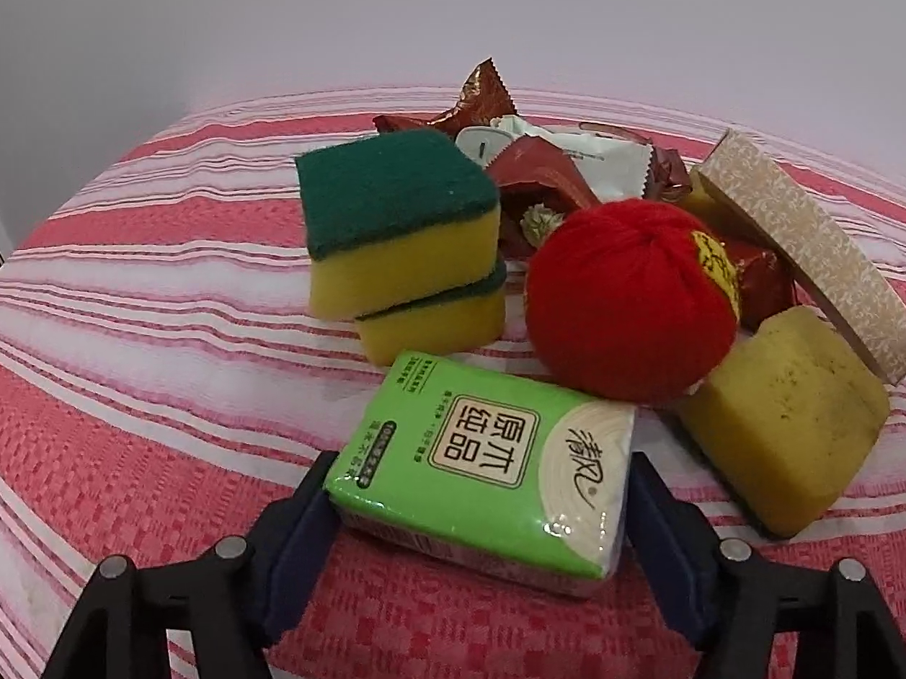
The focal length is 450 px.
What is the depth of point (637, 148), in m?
0.162
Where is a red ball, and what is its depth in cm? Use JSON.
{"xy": [625, 311], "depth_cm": 9.3}
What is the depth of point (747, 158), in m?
0.128
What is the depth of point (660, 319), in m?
0.091
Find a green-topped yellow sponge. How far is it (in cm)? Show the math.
Location: (401, 217)
Edges: (307, 231), (498, 213)
Apparent span = sqrt((498 - 307)^2 + (231 - 213)^2) = 192 px
Actual span: about 4.7 cm
Distance from the camera = focal length * actual span / apparent span = 450 * 4.7 / 192 = 11.0 cm
